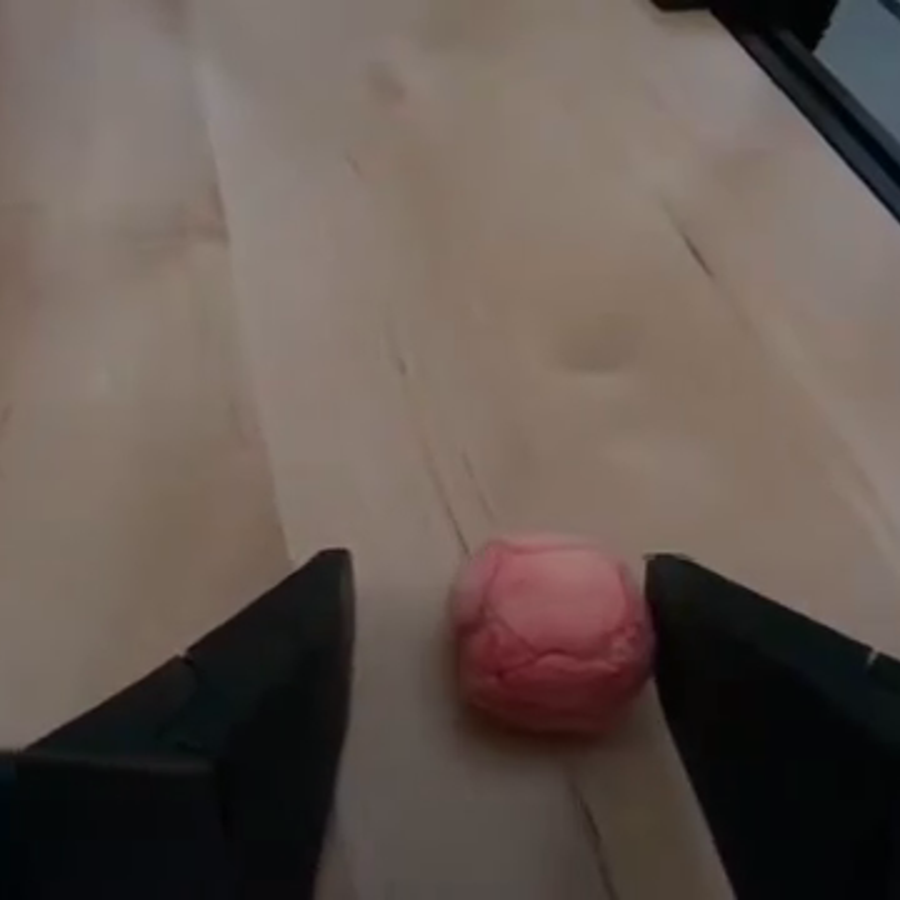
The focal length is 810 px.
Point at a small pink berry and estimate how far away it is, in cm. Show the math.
Position in the image: (551, 633)
Edge pixels: (453, 636), (653, 636)
Apparent size = 653 − 453 = 200 px
Real size ≈ 2.5 cm
Distance from the camera = focal length × real size ÷ apparent size = 810 × 2.5 ÷ 200 = 10.1 cm
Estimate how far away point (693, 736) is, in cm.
9.0
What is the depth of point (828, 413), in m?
0.156
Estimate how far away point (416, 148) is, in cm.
19.1
